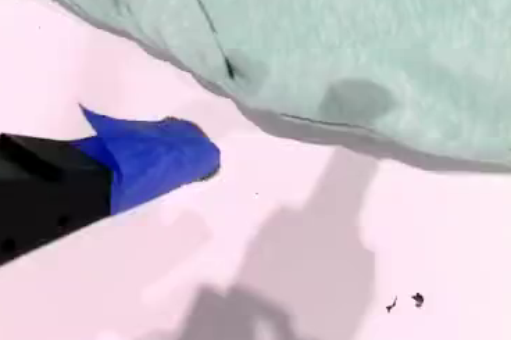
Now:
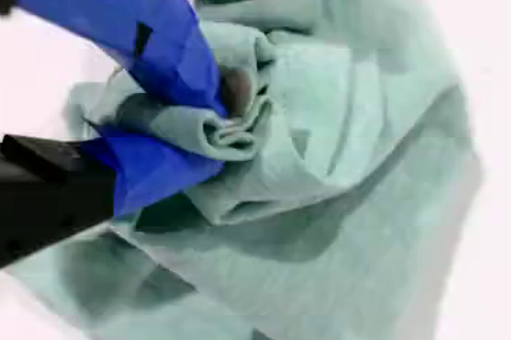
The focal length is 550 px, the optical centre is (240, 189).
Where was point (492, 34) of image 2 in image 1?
out of view
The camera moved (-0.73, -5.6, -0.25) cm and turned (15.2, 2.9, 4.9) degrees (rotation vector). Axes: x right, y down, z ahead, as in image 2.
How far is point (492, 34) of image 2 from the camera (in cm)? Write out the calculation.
Same point in image 1: out of view, so can't triangulate
Estimated depth: about 13.3 cm
